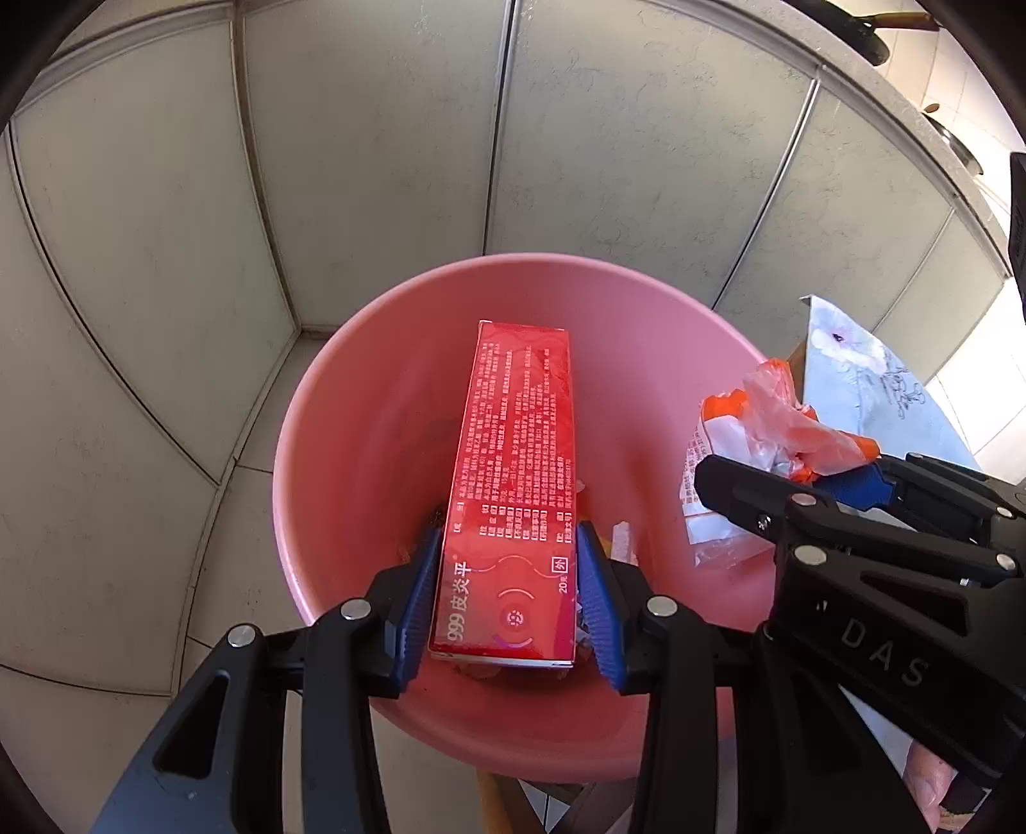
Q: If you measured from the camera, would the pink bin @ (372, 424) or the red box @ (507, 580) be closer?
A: red box
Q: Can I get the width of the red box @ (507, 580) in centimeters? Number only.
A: 3.8
